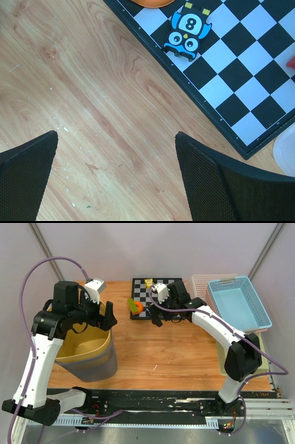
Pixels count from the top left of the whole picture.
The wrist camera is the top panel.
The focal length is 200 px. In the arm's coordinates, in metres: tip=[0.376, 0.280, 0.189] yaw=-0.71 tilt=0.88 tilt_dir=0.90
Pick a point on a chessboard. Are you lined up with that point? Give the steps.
Chessboard: at (248, 88)
Going straight down, the gripper lands at: (125, 122)
Gap right in the image ≈ 0.178 m
Gap up in the image ≈ 0.052 m
Image right, in the arm's axes = (cos(yaw), sin(yaw)) = (cos(-0.71), sin(-0.71)) = (0.758, -0.652)
Image up, in the arm's axes = (-sin(yaw), cos(yaw)) = (0.652, 0.758)
Move = gap right × image right + gap up × image up = 0.178 × (0.758, -0.652) + 0.052 × (0.652, 0.758) = (0.169, -0.077) m
New position = tip + move = (0.376, 0.280) + (0.169, -0.077) = (0.545, 0.203) m
Distance to move = √(0.169² + (-0.077)²) = 0.186 m
Lined up (within 0.02 m)? 0.186 ≥ 0.02, so no
